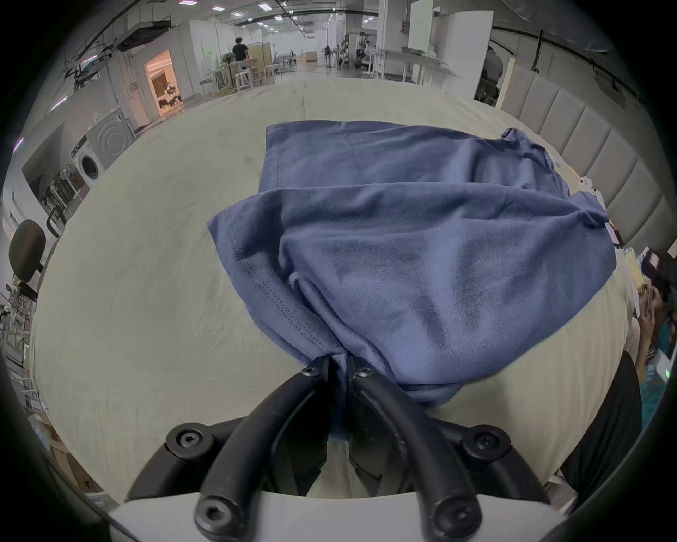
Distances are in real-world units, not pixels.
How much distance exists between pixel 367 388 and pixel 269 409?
4.0 cm

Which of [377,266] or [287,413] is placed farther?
[377,266]

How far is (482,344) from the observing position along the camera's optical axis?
0.10 metres

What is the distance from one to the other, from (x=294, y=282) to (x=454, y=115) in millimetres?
532

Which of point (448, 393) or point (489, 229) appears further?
point (489, 229)

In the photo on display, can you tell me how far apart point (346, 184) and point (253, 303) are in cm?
11.9

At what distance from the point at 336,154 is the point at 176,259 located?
175 millimetres

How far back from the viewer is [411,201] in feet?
0.47

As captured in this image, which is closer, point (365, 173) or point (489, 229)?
point (489, 229)

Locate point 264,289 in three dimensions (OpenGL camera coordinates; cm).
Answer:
(-4.2, -1.0, -11.0)

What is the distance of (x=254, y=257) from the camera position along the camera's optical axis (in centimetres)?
11.6

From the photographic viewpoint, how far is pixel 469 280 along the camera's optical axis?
0.11 meters

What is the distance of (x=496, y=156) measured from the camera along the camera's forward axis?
0.685ft

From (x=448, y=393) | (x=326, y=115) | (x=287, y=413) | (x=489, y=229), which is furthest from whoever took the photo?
(x=326, y=115)

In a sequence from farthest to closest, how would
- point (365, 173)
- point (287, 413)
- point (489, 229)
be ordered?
point (365, 173), point (489, 229), point (287, 413)

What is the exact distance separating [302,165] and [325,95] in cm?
35.4

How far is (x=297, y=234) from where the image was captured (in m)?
0.13

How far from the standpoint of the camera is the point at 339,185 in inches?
6.26

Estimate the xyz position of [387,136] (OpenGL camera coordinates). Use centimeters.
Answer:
(6.1, 16.9, -20.9)

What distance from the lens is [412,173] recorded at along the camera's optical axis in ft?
0.56

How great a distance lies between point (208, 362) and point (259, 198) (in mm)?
109

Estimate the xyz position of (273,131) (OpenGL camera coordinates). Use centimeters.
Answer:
(-8.5, 18.1, -20.9)

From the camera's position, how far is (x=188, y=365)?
0.09 meters
